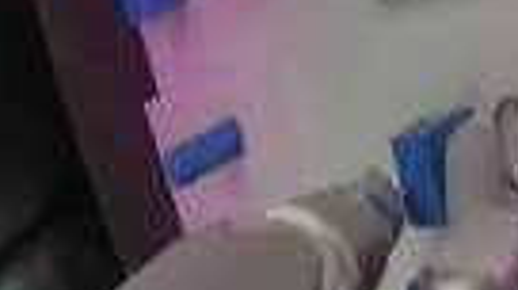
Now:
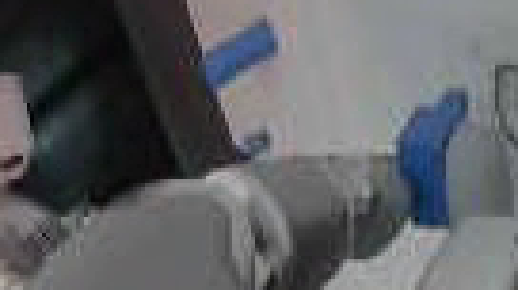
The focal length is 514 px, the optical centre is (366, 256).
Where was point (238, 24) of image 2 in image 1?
[202, 125]
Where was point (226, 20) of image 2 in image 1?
[190, 123]
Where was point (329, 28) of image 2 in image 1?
[302, 115]
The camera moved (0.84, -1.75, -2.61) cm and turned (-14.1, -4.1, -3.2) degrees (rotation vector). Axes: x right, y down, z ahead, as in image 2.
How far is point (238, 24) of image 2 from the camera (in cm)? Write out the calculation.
Same point in image 1: (202, 125)
Lens distortion: too large to triangulate
Depth by eye: about 28.7 cm
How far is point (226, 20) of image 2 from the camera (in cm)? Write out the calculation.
Same point in image 1: (190, 123)
Lens distortion: too large to triangulate
Depth by eye: about 29.7 cm
